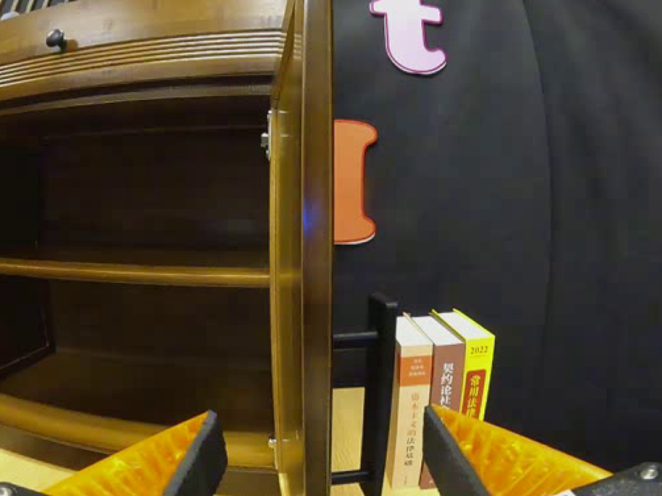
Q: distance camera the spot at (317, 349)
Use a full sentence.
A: From the viewpoint of this photo, the spot at (317, 349) is 5.9 inches away.
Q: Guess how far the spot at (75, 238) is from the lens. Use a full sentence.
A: Relative to the camera, the spot at (75, 238) sits at a depth of 31.3 inches.
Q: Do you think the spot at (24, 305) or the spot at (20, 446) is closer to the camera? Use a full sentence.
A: Measured from the camera, the closer of the spot at (24, 305) and the spot at (20, 446) is the spot at (20, 446).
